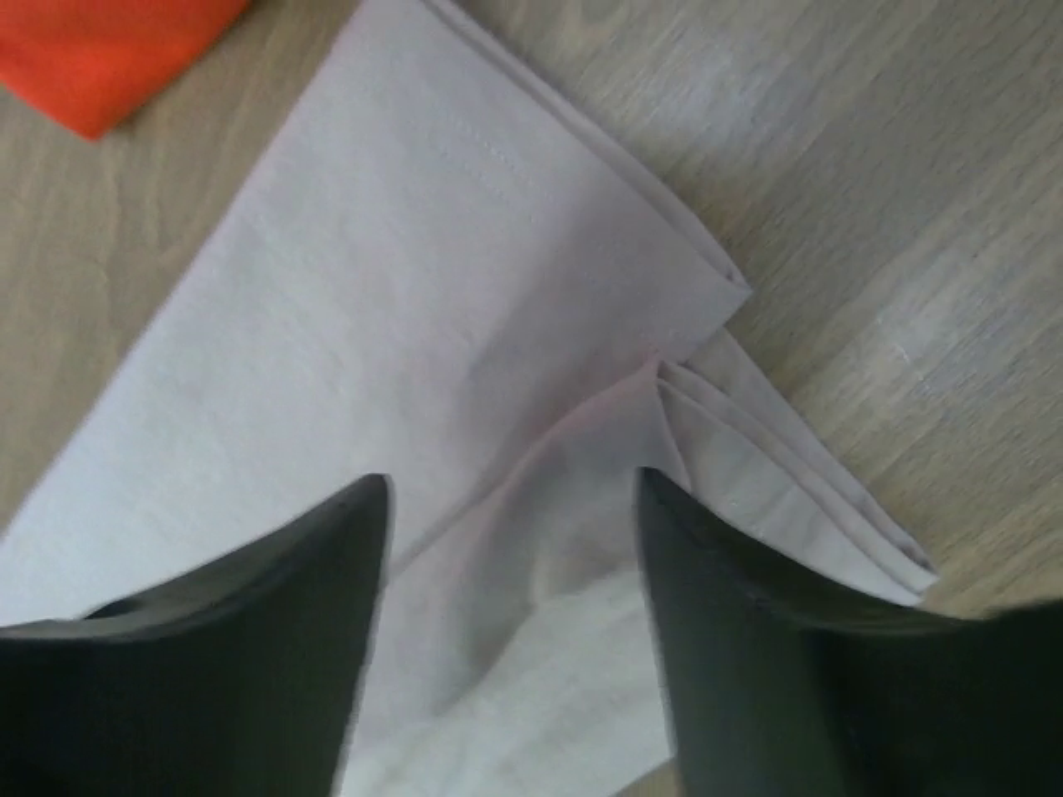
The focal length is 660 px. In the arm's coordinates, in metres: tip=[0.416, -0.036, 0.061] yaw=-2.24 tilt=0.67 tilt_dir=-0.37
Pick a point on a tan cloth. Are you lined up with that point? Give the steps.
Tan cloth: at (449, 294)
Spot straight below the gripper: (541, 447)
Gap right in the image ≈ -0.024 m
Gap up in the image ≈ 0.041 m
Image right, in the arm's axes = (cos(yaw), sin(yaw)) = (cos(-2.24), sin(-2.24)) = (-0.620, -0.784)
Image up, in the arm's axes = (-sin(yaw), cos(yaw)) = (0.784, -0.620)
Move = gap right × image right + gap up × image up = -0.024 × (-0.620, -0.784) + 0.041 × (0.784, -0.620) = (0.047, -0.007) m
Target = tip + move = (0.416, -0.036) + (0.047, -0.007) = (0.463, -0.043) m
Distance to move = √(0.047² + (-0.007)²) = 0.048 m
Lined up (within 0.02 m)? 0.048 ≥ 0.02, so no
